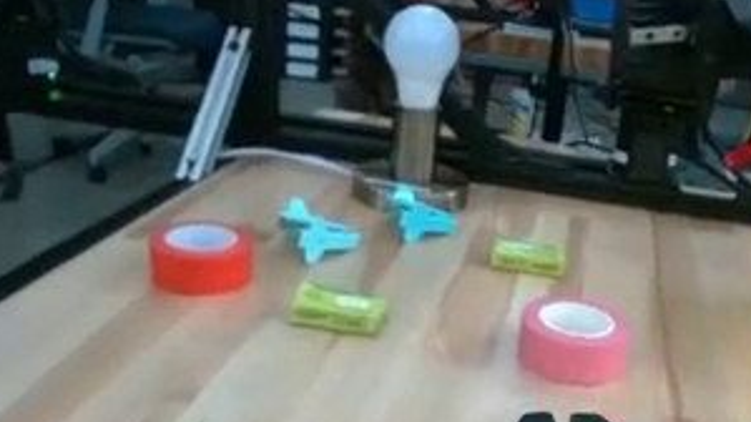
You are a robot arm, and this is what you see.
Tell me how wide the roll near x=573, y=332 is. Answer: Approx. 6.1 centimeters
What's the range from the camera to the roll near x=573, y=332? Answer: Approx. 46.9 centimeters
